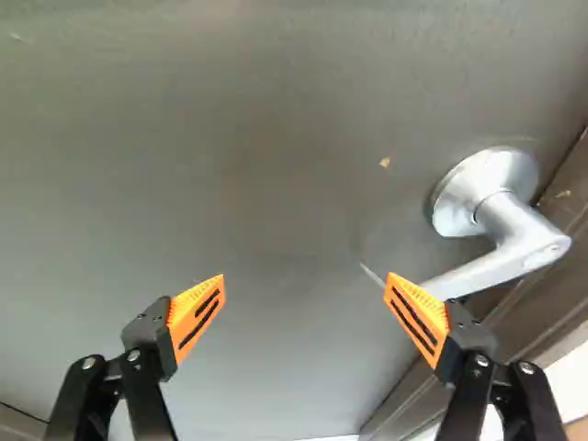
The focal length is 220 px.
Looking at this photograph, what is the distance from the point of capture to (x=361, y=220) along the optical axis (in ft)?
0.66

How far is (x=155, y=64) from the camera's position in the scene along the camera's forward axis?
0.12 metres

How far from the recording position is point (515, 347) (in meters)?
0.23

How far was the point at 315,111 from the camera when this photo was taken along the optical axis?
0.476 ft

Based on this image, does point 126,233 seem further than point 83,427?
Yes

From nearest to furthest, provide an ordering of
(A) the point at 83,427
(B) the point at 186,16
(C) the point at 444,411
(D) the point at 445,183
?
(A) the point at 83,427 → (B) the point at 186,16 → (D) the point at 445,183 → (C) the point at 444,411

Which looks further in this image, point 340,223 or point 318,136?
point 340,223

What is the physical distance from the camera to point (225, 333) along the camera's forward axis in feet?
1.00

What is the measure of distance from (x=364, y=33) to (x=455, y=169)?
4.71 inches

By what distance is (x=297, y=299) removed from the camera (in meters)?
0.27

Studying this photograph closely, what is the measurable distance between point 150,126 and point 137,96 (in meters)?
0.02

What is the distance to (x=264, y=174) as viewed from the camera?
169 millimetres

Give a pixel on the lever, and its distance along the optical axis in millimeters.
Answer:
(496, 267), 141 millimeters

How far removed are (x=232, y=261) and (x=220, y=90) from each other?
0.489 ft

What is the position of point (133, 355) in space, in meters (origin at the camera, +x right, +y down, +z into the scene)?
(-0.077, 0.057, 0.099)

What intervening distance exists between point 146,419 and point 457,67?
237 millimetres

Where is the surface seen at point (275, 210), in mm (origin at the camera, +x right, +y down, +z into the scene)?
(-23, -16, 189)

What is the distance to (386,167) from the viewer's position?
0.564 feet
